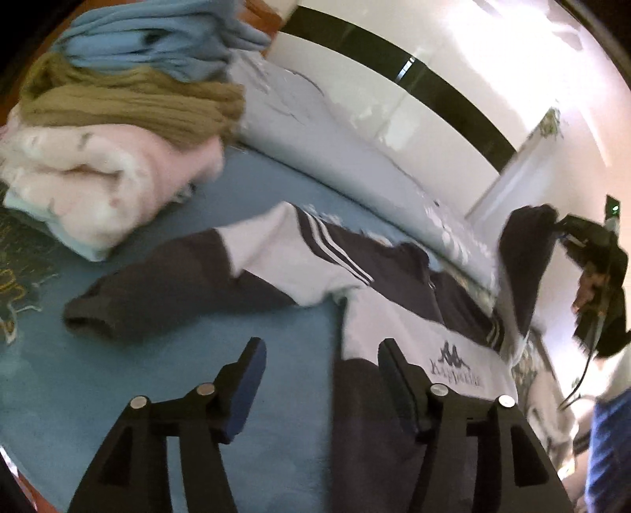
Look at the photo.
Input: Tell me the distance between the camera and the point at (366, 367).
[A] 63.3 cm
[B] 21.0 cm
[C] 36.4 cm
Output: B
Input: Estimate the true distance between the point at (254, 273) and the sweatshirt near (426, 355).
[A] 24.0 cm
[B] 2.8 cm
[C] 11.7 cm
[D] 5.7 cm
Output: A
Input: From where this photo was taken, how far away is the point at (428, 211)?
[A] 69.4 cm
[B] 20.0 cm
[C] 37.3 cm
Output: A
